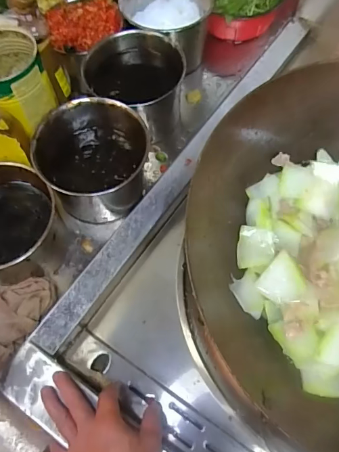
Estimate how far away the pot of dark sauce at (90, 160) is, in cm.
56.6
